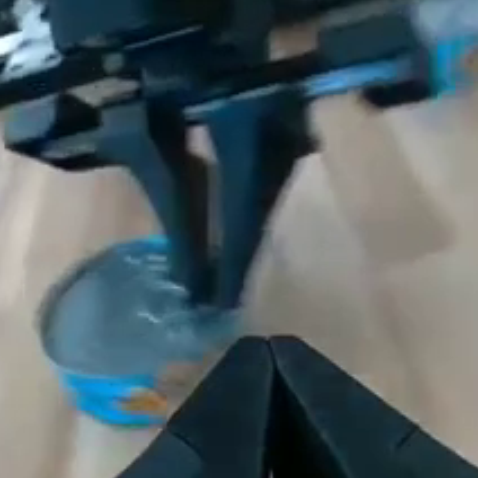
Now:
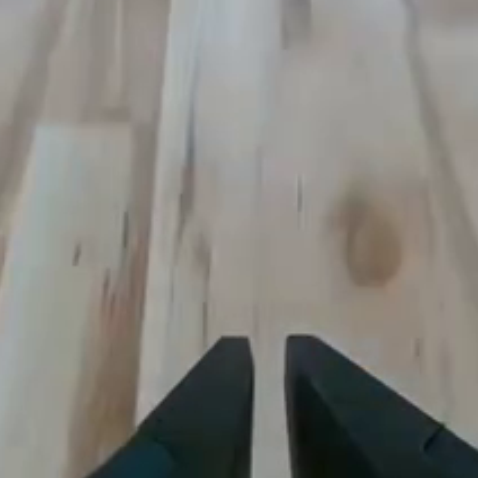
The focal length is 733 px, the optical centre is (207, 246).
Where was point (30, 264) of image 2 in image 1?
out of view
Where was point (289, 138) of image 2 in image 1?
hidden
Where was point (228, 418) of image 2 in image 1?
on the gripper
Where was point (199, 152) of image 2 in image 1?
hidden
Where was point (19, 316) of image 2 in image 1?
out of view
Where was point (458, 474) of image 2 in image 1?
on the gripper
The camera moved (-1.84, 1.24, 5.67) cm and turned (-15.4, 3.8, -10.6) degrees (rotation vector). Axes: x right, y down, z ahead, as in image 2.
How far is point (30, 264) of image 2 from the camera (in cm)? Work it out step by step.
In image 1: out of view, so can't triangulate
Depth ≈ 22.0 cm
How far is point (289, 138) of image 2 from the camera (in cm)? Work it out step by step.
In image 1: hidden, so can't triangulate
Depth ≈ 24.5 cm
